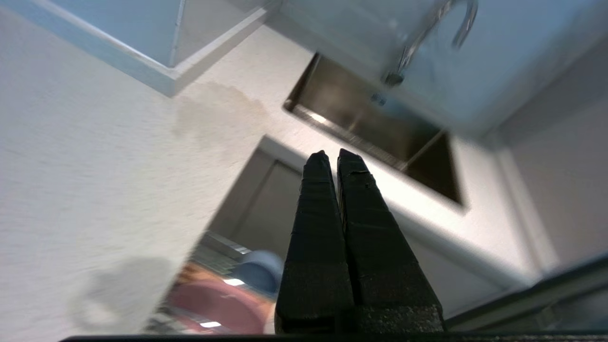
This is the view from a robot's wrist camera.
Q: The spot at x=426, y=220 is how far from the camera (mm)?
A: approx. 606 millimeters
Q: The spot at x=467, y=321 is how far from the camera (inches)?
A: approx. 32.4 inches
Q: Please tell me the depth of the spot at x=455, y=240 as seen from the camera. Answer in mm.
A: approx. 623 millimeters
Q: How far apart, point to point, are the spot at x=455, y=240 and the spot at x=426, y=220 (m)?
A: approx. 0.081 meters
